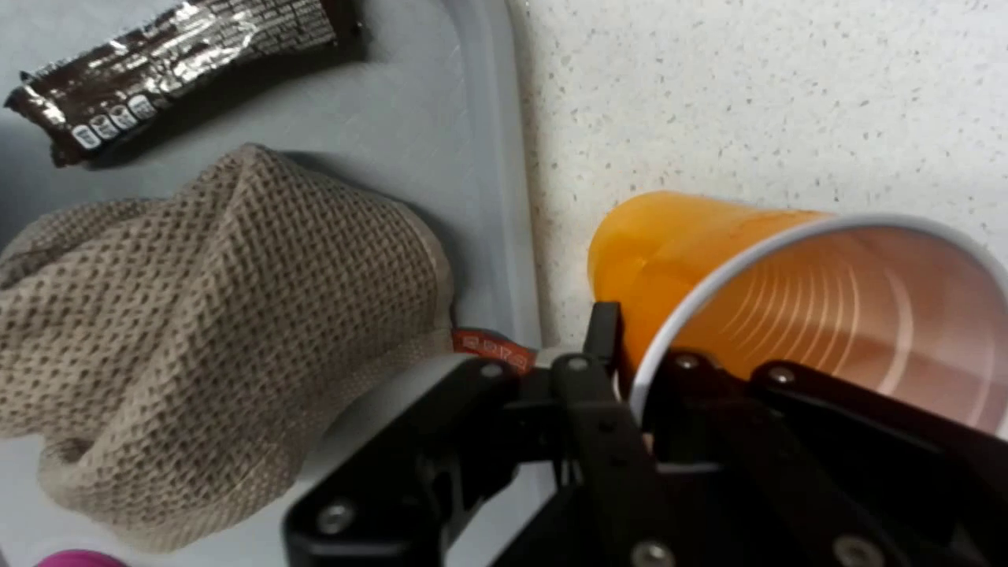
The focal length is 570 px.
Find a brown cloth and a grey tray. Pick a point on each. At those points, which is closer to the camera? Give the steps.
Brown cloth: at (236, 339), depth ≈ 17.4 cm
Grey tray: at (417, 117), depth ≈ 22.5 cm
Depths: 17.4 < 22.5
Answer: brown cloth
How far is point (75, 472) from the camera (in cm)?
17.7
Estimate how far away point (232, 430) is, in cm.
18.9
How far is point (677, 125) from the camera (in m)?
0.232
